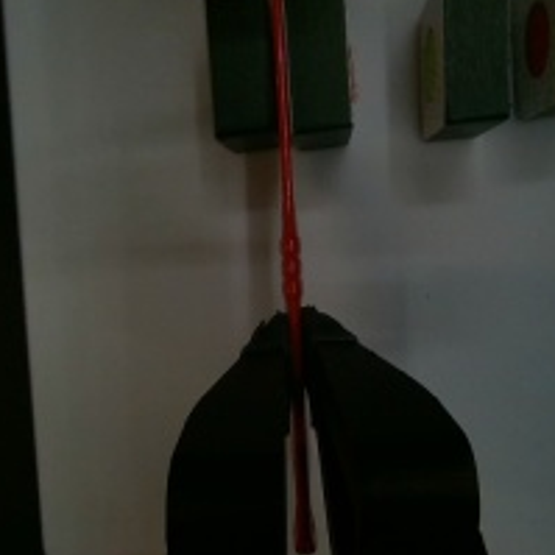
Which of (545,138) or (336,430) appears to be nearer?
(336,430)

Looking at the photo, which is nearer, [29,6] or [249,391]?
[249,391]

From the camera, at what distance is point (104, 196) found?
0.588 ft

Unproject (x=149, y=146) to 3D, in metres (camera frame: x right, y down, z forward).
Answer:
(-0.051, -0.039, 0.175)

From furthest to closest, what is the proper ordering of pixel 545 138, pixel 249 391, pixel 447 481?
pixel 545 138 → pixel 249 391 → pixel 447 481

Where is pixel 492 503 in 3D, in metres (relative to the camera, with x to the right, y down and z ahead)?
(0.085, 0.067, 0.171)

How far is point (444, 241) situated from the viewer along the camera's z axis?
0.16 meters

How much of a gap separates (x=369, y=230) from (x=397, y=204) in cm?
1.2

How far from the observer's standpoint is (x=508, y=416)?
6.56 inches

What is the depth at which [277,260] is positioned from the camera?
173mm

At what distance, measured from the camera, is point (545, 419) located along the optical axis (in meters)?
0.17

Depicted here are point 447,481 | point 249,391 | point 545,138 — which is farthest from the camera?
point 545,138

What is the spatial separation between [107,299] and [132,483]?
0.202 ft

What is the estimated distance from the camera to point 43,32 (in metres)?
0.18

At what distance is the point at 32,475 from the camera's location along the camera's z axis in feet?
0.64

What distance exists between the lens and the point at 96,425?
18.9 cm

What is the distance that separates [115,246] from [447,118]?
0.13m

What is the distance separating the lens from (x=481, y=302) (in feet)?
0.54

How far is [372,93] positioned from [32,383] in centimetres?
17.1

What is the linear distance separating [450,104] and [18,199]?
17.1cm

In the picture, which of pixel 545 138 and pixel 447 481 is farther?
pixel 545 138

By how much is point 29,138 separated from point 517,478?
22.3cm

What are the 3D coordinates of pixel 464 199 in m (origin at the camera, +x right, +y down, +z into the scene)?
(0.069, -0.022, 0.161)
